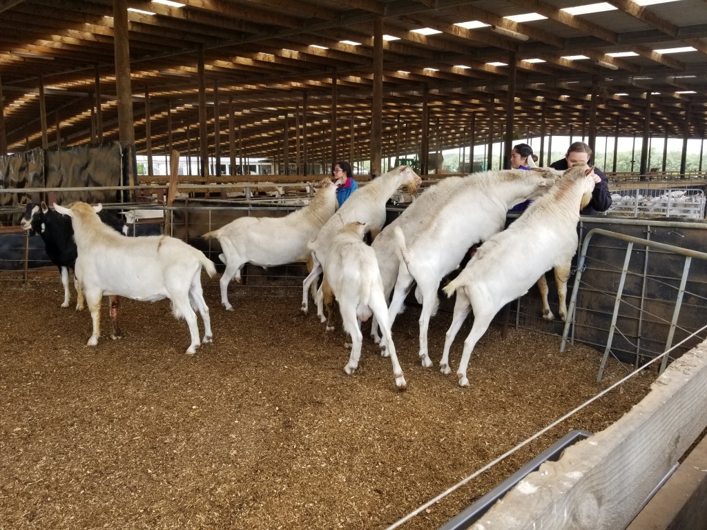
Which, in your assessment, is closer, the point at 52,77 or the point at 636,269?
the point at 636,269

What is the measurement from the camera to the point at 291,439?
381cm

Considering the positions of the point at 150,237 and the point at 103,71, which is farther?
the point at 103,71

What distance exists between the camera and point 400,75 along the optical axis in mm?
21281

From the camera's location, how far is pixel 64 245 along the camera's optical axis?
24.3 ft

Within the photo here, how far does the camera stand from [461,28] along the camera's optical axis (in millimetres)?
14484

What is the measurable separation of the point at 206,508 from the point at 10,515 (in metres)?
1.07

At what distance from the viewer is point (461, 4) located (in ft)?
39.1

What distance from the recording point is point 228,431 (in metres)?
3.94

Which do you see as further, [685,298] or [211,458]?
[685,298]

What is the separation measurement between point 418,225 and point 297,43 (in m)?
12.3

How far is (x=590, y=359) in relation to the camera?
536 centimetres

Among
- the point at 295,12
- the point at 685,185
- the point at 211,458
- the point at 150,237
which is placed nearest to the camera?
the point at 211,458

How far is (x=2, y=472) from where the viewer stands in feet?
11.2

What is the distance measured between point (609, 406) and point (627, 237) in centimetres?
144

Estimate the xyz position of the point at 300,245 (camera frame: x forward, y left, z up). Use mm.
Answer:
(7469, 732, 273)

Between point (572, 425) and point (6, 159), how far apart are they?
13.9 m

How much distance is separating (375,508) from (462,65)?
697 inches

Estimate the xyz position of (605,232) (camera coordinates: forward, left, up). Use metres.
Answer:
(5.11, -2.39, 0.31)

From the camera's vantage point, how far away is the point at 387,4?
12.8m

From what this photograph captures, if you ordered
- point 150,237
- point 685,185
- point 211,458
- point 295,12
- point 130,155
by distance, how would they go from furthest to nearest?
point 685,185
point 295,12
point 130,155
point 150,237
point 211,458

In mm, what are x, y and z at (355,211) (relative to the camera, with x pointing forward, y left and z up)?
(6738, -30, 669)

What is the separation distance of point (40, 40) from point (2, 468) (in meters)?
16.5
